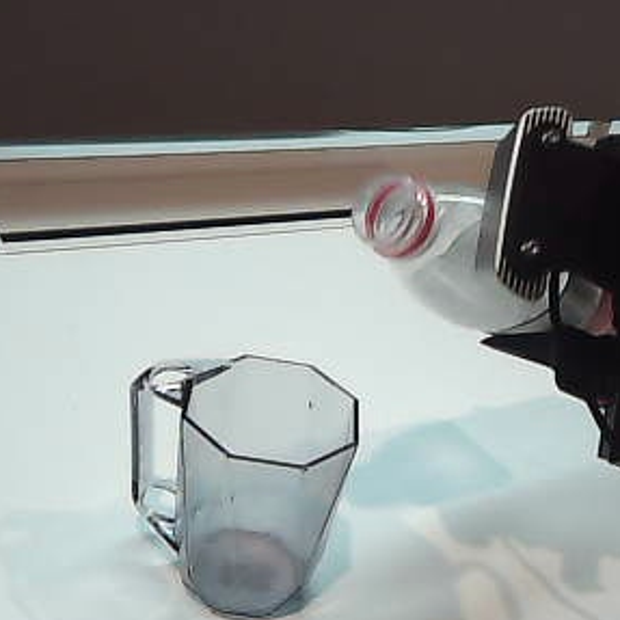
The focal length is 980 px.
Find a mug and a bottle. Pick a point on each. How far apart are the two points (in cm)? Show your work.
Mug: pixel (240, 502), depth ≈ 42.4 cm
Bottle: pixel (420, 225), depth ≈ 40.9 cm
Offset across the image ≈ 14.0 cm
Depth offset = 42.4 − 40.9 = 1.5 cm
Distance = √(offset across the image² + depth offset²) = √(14.0² + 1.5²) = 14.1 cm
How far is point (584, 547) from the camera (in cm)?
54.5
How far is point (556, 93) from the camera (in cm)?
105.2
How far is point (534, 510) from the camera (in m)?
0.56
